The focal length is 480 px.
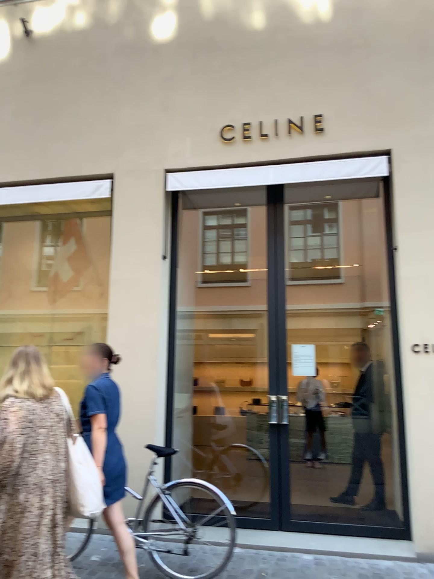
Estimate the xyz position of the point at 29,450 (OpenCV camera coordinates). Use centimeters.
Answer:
(-96, 83, 246)

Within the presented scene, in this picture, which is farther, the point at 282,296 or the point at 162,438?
the point at 282,296

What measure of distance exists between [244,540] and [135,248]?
2.86m

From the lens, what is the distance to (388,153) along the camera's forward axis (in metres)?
4.52

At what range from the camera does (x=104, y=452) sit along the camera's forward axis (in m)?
3.03

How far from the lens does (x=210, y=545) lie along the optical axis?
4.06 meters

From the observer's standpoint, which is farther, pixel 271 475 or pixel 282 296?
pixel 282 296

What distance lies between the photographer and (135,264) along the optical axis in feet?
15.8

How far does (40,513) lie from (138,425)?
6.96 feet

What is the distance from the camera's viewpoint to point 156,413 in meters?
4.59

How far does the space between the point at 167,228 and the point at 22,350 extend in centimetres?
249

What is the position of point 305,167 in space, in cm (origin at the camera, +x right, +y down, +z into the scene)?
(84, -116, 462)

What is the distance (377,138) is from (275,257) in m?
1.53

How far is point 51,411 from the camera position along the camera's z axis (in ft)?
8.52

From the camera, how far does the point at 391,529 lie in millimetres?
4105

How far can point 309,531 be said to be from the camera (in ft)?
13.9

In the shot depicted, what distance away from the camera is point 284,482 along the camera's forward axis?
4.45m

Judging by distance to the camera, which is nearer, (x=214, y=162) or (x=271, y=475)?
(x=271, y=475)

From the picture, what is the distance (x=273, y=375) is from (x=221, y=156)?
2272mm

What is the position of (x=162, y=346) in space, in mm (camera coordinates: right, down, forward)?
(-531, 560, 4637)

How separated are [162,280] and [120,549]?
240 cm
